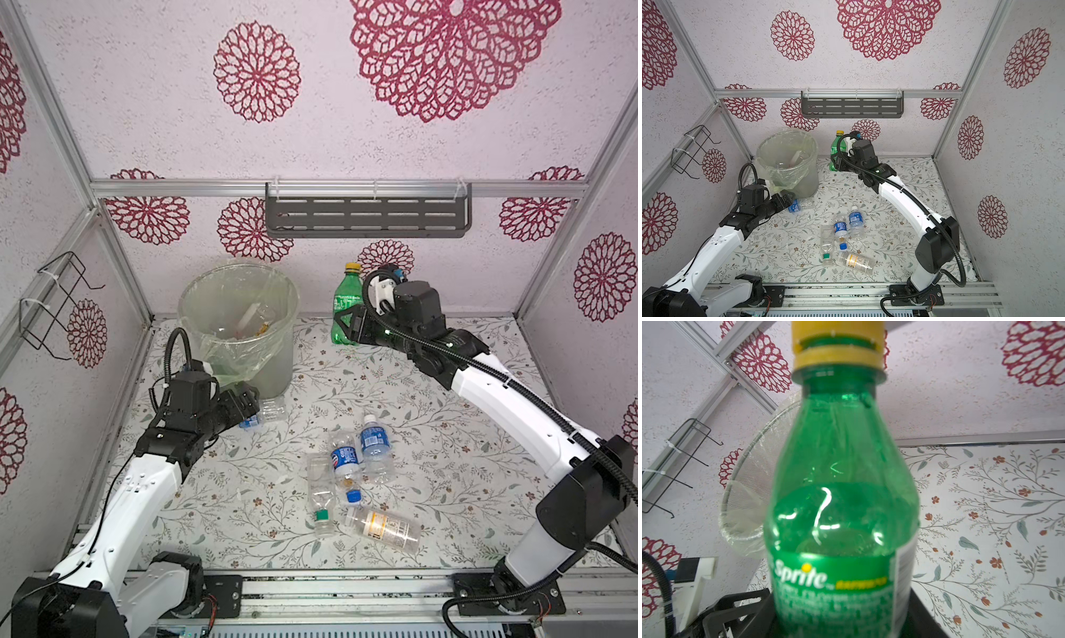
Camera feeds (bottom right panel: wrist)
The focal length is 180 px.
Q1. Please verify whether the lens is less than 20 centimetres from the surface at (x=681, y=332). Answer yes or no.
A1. no

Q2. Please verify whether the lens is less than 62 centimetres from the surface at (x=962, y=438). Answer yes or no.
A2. yes

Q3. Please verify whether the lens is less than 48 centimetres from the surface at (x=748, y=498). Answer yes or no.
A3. yes

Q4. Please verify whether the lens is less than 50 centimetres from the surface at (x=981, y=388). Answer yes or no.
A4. yes

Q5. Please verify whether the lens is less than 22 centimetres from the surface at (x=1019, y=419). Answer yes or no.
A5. no

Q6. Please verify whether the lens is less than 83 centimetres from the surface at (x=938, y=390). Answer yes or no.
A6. yes

